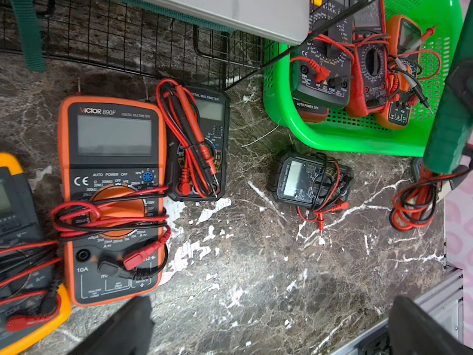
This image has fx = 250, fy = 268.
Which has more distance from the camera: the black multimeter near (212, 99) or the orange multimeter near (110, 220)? The black multimeter.
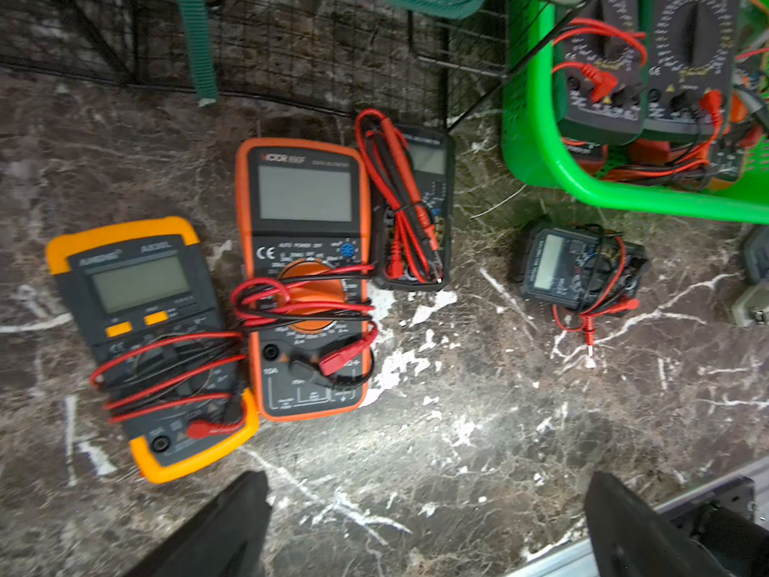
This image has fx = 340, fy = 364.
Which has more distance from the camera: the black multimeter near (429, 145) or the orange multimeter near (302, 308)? The black multimeter.
